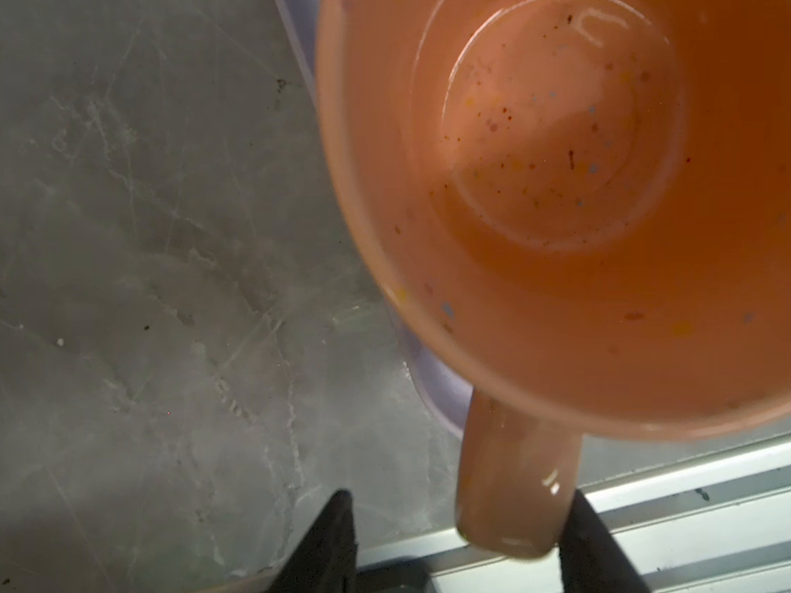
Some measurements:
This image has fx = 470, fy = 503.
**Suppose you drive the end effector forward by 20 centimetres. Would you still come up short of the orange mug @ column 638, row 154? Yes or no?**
No.

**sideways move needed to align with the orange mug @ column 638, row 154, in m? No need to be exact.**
Right: 0.05 metres.

